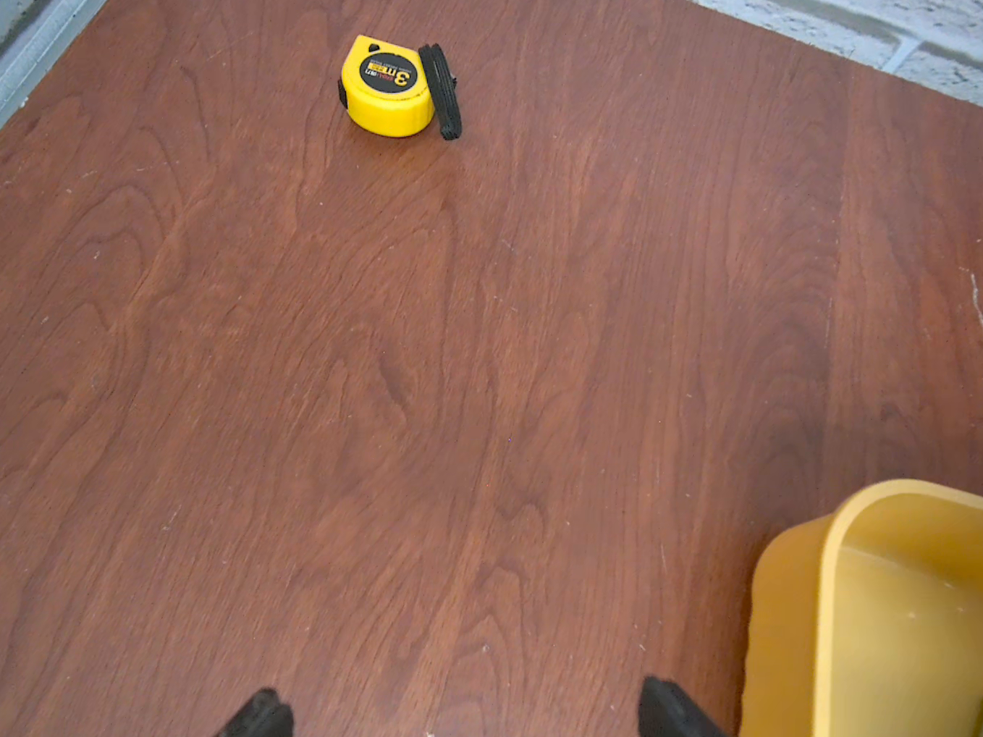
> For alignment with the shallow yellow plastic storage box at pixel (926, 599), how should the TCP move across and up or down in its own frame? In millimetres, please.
242 millimetres right, then 111 millimetres down
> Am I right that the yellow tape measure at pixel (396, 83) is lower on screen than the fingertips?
No
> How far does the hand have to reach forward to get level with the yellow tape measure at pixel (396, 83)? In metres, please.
Approximately 0.292 metres
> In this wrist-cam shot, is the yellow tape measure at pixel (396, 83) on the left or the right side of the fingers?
Left
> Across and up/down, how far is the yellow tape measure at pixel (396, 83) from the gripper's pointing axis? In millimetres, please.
47 millimetres left, then 124 millimetres up
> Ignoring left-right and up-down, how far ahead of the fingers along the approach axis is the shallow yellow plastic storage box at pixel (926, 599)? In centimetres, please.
Approximately 12.7 centimetres
